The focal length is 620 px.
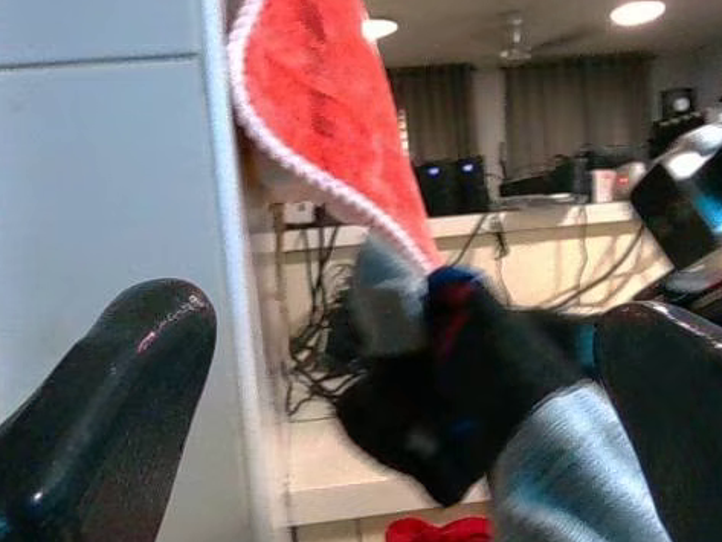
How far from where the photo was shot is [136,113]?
30.5cm

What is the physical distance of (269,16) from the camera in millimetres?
348

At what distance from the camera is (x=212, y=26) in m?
0.310

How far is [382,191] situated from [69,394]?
0.344 m

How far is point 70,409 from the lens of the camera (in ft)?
0.207

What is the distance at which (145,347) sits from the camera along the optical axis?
7.5 centimetres

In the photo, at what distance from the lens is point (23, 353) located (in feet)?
0.997

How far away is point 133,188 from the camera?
307 millimetres

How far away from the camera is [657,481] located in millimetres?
88

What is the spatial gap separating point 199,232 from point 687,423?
0.269m

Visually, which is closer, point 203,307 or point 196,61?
point 203,307

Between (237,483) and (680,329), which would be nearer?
(680,329)

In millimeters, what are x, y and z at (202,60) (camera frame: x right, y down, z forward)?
(-80, -106, 310)

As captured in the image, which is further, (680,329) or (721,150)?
(721,150)

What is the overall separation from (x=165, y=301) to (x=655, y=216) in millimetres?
271

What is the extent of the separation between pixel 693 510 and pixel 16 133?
31.6cm

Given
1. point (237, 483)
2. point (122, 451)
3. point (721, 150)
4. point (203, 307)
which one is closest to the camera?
point (122, 451)

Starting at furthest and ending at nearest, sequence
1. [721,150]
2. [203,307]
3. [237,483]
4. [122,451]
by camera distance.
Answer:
1. [237,483]
2. [721,150]
3. [203,307]
4. [122,451]

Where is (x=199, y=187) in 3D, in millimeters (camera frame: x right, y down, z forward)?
(-82, -42, 313)

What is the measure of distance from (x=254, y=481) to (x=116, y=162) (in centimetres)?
17.9

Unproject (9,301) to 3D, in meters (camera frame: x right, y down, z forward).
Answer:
(-0.172, 0.015, 0.301)

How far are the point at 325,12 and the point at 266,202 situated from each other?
140mm

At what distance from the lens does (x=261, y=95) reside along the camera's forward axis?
340 millimetres
